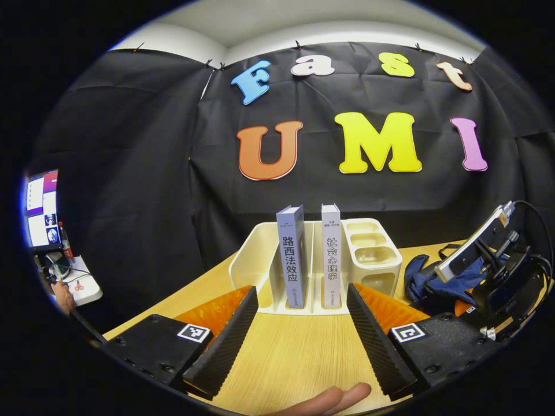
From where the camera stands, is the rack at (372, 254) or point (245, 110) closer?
rack at (372, 254)
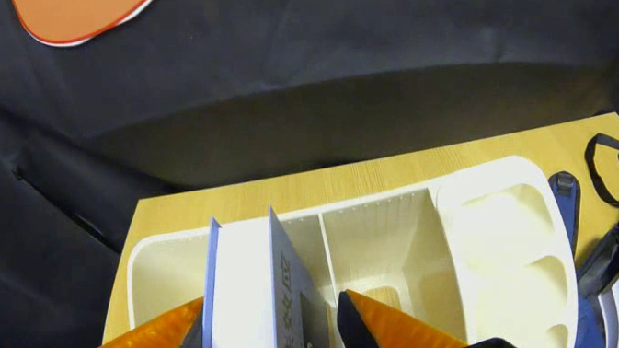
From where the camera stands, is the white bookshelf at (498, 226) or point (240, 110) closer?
white bookshelf at (498, 226)
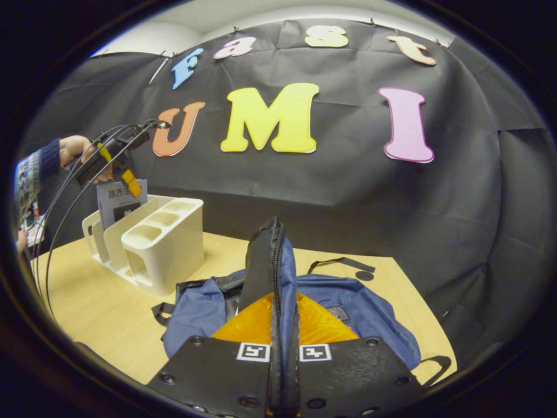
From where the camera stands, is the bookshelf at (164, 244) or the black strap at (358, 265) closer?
bookshelf
